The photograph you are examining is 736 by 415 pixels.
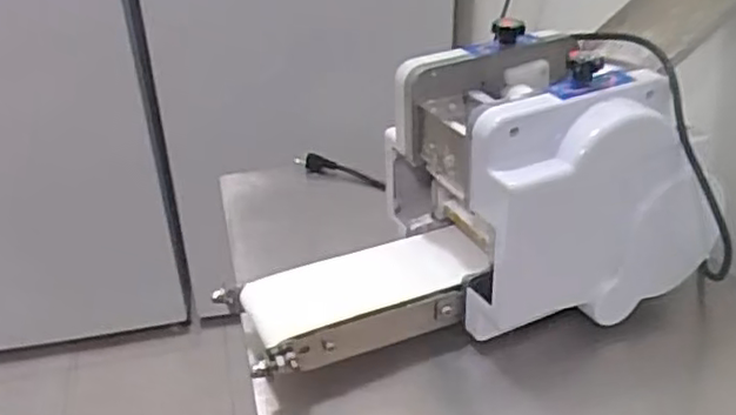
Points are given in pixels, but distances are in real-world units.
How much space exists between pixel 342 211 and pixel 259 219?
12.0 centimetres

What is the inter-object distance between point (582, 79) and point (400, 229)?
284 mm

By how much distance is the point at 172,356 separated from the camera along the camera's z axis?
2044 millimetres

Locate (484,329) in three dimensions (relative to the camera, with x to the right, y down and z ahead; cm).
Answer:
(12.8, 13.4, 82.5)

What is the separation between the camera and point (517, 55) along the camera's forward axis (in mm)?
855

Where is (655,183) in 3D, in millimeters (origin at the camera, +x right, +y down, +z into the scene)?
(301, -25, 785)

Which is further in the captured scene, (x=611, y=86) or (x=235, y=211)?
(x=235, y=211)

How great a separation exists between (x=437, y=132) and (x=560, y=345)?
0.905ft

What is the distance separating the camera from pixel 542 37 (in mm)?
874

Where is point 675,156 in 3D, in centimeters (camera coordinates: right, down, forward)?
(32.4, -5.3, 79.1)

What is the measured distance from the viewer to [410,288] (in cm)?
83.3

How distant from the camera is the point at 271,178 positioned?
1.16 meters

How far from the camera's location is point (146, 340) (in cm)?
206.0

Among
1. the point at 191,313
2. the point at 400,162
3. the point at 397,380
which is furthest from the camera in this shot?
the point at 191,313

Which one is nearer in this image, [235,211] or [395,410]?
[395,410]

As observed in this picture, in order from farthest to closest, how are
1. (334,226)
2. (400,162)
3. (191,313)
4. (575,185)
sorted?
(191,313) > (334,226) > (400,162) > (575,185)

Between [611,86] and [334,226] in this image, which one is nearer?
[611,86]

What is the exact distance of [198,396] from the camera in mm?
2041

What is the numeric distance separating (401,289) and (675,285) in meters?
0.31

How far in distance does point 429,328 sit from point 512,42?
0.33 metres

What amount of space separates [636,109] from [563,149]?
83 mm

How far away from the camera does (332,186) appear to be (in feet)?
3.75

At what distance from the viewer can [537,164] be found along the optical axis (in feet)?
2.39
